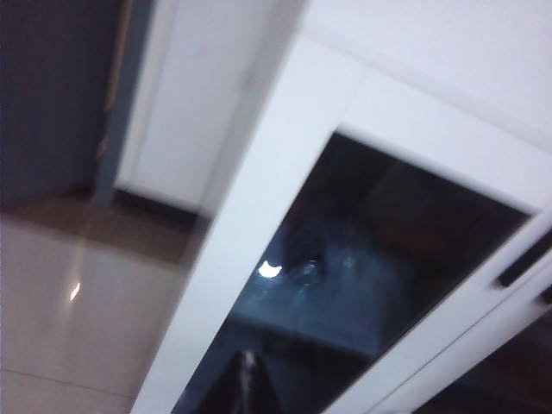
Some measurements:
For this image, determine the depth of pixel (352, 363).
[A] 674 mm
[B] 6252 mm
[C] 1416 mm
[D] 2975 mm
[A]
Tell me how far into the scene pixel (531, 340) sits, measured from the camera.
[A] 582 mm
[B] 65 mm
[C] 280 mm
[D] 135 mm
[A]
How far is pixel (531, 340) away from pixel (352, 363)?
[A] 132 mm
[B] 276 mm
[B]
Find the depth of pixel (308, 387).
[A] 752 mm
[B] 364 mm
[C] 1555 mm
[A]
